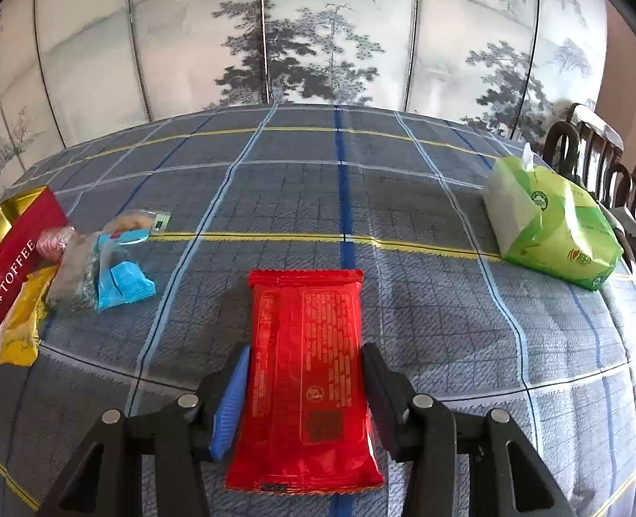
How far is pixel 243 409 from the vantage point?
3.61 inches

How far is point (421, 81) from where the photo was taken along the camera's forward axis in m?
0.768

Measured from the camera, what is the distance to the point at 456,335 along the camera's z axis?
12.9 centimetres

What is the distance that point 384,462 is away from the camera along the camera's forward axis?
0.283 feet

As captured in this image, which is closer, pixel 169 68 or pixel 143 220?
pixel 143 220

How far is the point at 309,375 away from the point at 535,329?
14.8 centimetres

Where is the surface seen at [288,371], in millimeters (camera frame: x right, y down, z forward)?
(-12, 46, 103)

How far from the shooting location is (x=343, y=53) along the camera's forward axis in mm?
693

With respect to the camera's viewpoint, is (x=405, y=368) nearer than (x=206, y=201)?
Yes

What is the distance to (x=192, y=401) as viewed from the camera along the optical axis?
69 millimetres

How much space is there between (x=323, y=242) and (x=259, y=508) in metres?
0.154

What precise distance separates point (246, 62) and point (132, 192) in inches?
28.76

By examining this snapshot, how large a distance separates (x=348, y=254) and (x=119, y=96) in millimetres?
1142

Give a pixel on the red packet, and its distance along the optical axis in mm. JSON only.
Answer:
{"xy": [304, 360], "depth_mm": 107}

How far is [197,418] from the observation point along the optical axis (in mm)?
65

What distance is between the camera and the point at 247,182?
229 millimetres

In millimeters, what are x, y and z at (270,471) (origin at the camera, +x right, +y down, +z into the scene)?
(-16, 77, 75)

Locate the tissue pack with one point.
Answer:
[552,232]

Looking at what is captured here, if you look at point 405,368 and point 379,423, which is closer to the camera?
point 379,423
